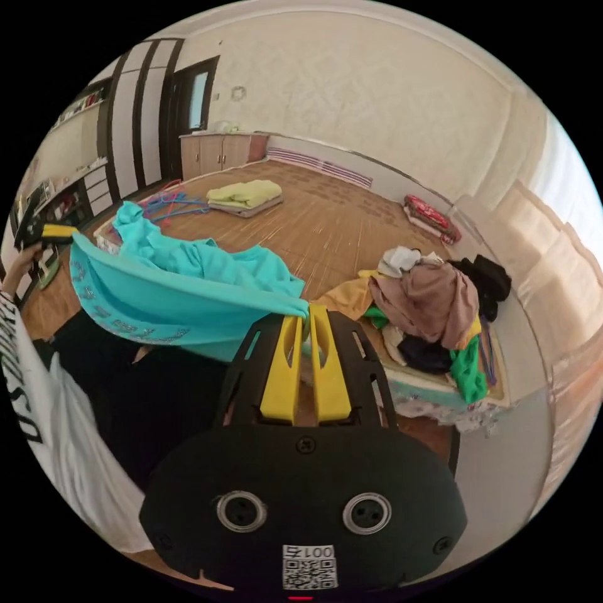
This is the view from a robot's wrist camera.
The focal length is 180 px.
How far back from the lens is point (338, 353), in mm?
It's 81 millimetres away.

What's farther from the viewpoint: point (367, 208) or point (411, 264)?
Point (367, 208) lies farther out.

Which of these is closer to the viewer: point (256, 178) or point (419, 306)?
Closer: point (419, 306)

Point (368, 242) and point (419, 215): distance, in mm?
Around 926 millimetres.

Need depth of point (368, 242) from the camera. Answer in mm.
It's about 767 millimetres away.

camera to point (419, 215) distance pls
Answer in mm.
I'd say 1190 millimetres.

